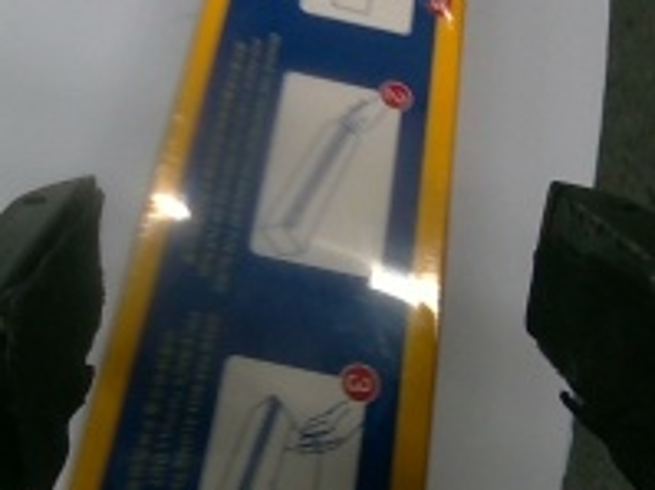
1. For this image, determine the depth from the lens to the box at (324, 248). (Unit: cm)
13.2 cm
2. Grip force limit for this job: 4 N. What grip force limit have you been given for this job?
4 N
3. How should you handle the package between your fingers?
Grip it gently by its long sides.
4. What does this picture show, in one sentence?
It shows a blurry, close view of a shiny blue and yellow package with printed instruction drawings, lying on a white surface between two dark gripper fingers.
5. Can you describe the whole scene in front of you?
A blue box with yellow edges lies on a white surface, its printed panels showing line drawings and red numbered circles. Bright glare reflects off its shiny surface. My two dark gripper fingers are open on either side, and a strip of darker floor or background shows at the right.
